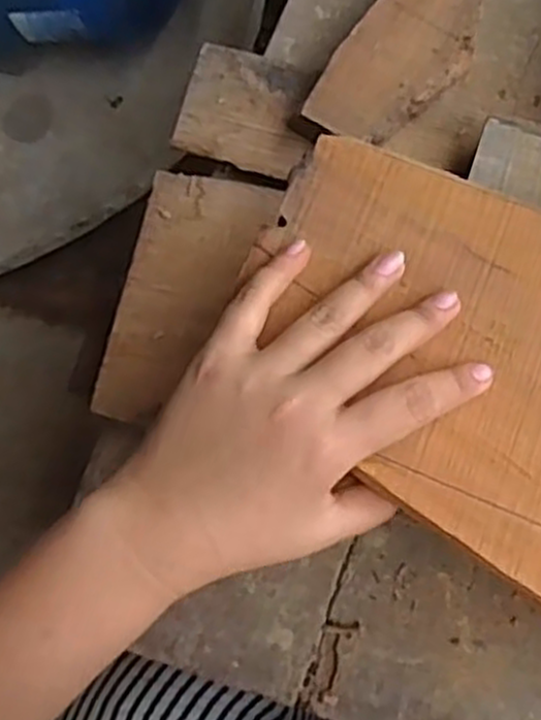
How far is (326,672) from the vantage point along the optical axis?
1.389 ft

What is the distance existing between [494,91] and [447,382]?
251 millimetres

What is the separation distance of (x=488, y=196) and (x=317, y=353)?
11.5 centimetres

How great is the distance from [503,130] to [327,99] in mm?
100

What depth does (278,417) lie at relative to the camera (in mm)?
322

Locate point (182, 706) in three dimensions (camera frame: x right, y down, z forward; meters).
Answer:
(-0.052, 0.207, 0.511)

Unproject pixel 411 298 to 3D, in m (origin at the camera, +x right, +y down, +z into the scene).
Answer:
(0.063, -0.028, 0.364)

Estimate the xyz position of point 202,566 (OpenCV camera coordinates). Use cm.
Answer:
(-2.6, 8.1, 33.4)

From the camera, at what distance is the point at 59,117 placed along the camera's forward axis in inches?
45.77

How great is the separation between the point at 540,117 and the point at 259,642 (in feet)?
1.135

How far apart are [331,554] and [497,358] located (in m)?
0.148

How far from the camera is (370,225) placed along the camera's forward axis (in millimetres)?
371

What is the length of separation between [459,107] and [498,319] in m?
0.191

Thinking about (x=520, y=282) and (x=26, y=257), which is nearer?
(x=520, y=282)

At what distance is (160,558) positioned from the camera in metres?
0.326

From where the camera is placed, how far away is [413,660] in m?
0.422

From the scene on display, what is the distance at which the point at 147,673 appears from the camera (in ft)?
1.711

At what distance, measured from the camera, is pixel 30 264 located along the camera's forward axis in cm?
119.6

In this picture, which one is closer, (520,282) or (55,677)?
(55,677)

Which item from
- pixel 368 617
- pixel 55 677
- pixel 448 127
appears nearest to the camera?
pixel 55 677

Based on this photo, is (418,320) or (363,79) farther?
(363,79)

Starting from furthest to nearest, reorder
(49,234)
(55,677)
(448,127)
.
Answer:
(49,234) → (448,127) → (55,677)

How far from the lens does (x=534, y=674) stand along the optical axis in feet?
1.374
